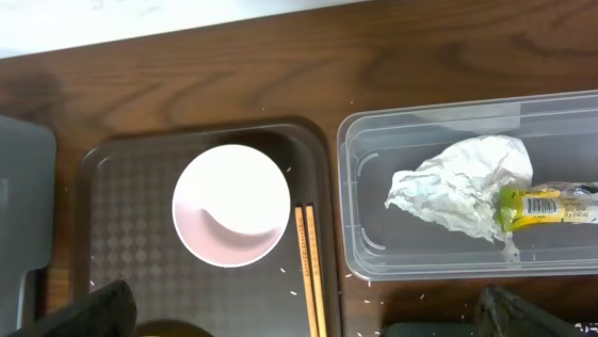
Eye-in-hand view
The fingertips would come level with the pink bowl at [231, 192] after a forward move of 268 mm.
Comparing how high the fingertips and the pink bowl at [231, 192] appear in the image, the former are lower.
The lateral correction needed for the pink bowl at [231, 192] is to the left.
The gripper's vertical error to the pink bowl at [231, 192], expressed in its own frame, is 92 mm down.
